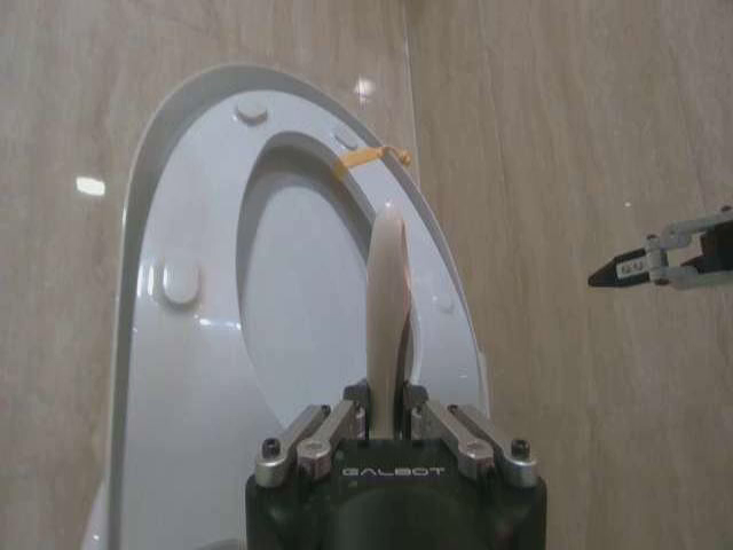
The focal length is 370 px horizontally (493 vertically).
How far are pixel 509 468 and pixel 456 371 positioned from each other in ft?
1.070

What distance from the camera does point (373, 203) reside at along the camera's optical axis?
0.486 m

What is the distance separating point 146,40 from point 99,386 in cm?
47.3

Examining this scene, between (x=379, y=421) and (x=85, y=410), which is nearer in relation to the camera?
(x=379, y=421)

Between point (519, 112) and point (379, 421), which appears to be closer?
point (379, 421)

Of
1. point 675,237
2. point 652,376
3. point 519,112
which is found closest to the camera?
point 675,237

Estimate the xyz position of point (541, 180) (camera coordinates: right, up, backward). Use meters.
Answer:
(0.354, 0.157, -0.764)

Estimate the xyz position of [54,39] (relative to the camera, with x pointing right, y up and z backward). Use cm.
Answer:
(-51.0, 29.4, -59.8)

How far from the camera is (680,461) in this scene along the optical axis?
561 millimetres

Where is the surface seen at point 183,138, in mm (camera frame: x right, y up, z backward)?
(-198, 115, -395)

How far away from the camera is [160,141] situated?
37.6cm

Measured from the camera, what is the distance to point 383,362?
0.547ft

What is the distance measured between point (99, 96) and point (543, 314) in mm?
865

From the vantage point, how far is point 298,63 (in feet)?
2.885

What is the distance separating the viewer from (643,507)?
60.2cm

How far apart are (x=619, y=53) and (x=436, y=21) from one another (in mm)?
526

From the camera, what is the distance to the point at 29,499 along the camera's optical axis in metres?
0.466

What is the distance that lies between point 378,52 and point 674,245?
922 millimetres

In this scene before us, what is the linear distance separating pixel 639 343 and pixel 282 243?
0.586 metres

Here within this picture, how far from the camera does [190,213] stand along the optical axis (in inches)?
13.85

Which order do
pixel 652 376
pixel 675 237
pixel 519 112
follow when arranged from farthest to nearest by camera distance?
pixel 519 112 → pixel 652 376 → pixel 675 237

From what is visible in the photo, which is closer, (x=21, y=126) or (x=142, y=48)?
(x=21, y=126)

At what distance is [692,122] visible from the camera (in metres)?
0.554
